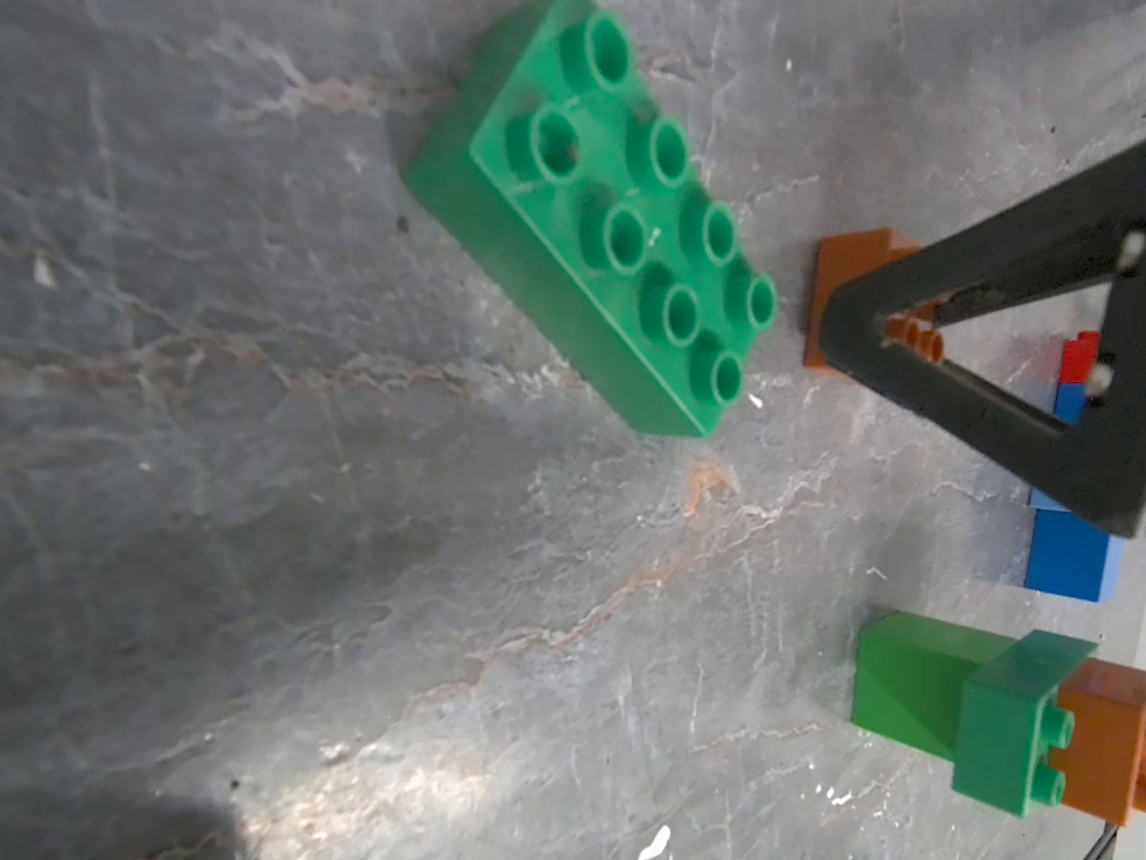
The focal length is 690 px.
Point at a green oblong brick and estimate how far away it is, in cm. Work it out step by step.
Position in the image: (587, 209)
Edges: (520, 308), (690, 149)
Span in pixels = sqrt((690 - 520)^2 + (308 - 149)^2) = 233 px
True span: about 3.5 cm
Depth = focal length * true span / span in pixels = 690 * 3.5 / 233 = 10.4 cm
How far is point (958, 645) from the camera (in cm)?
21.5
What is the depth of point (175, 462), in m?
0.087
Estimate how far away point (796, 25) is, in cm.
15.9
